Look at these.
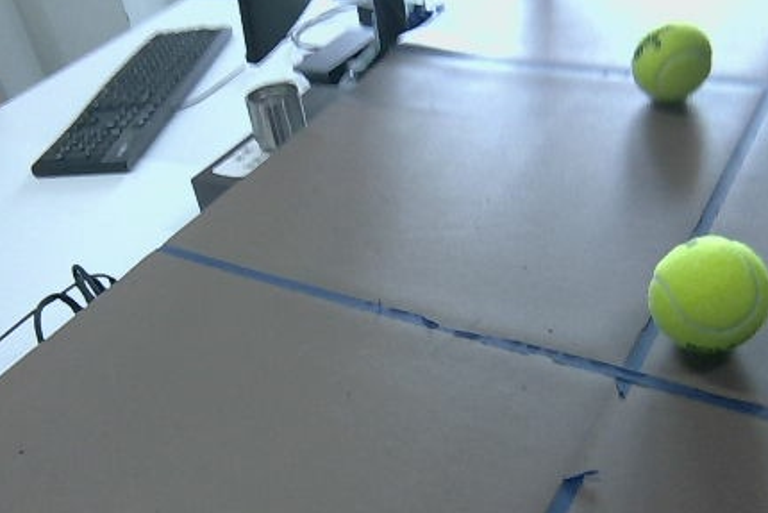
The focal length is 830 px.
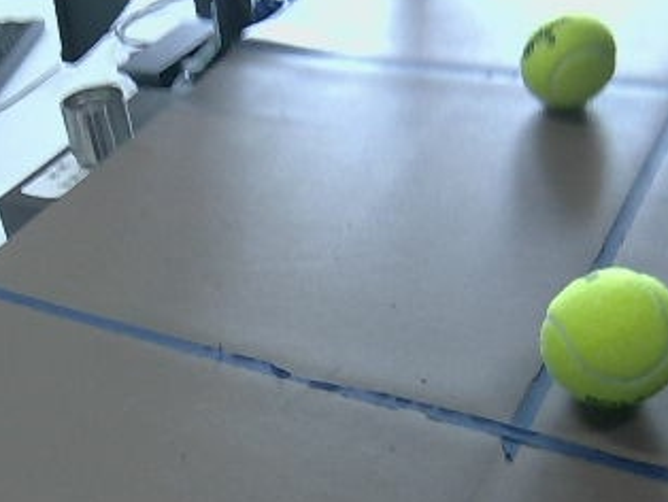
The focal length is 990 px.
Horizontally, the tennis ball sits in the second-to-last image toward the right.
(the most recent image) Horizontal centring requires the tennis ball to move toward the left.
